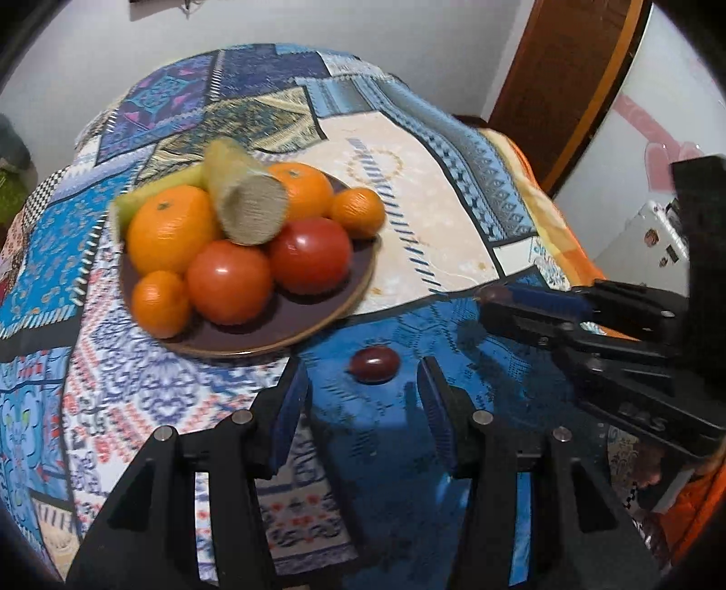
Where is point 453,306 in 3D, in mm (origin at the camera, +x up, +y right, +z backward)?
(-9, 62, -185)

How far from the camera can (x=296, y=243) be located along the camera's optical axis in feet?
0.46

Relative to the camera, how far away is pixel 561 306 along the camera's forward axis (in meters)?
0.12

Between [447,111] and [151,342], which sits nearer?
[151,342]

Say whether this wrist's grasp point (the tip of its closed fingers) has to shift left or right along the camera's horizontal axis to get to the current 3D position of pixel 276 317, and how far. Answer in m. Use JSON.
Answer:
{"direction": "left", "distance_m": 0.050}

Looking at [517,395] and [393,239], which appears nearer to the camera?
[517,395]

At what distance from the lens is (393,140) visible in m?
0.27

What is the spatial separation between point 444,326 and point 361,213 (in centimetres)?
9.0

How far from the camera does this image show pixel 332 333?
0.16 m

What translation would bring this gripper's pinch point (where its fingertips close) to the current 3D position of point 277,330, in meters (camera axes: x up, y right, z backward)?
(0.015, -0.046, -0.012)

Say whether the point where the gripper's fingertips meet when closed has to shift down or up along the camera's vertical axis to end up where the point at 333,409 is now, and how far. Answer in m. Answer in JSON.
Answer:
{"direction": "down", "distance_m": 0.026}

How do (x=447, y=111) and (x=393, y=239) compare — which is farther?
(x=447, y=111)

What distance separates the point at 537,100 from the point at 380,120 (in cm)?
188.5

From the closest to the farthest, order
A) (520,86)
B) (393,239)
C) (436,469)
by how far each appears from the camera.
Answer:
(436,469)
(393,239)
(520,86)

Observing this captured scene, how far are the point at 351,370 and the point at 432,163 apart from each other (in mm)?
211

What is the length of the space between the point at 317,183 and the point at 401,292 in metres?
0.09

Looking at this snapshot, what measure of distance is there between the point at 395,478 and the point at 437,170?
0.25m

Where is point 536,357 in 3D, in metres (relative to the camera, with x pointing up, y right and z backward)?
(-0.047, 0.125, -0.170)

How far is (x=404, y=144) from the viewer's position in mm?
263

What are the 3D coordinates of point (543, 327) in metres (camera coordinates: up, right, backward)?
(-0.015, 0.079, -0.104)

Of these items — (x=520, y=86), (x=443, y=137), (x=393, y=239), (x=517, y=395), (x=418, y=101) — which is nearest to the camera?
(x=517, y=395)

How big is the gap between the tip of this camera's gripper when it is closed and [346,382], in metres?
0.02

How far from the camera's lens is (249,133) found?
0.28 meters

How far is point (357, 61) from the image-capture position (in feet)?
1.54

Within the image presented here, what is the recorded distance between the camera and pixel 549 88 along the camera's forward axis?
1.15 m

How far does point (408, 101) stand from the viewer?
13.91 inches

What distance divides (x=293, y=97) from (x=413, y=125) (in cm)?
19.9
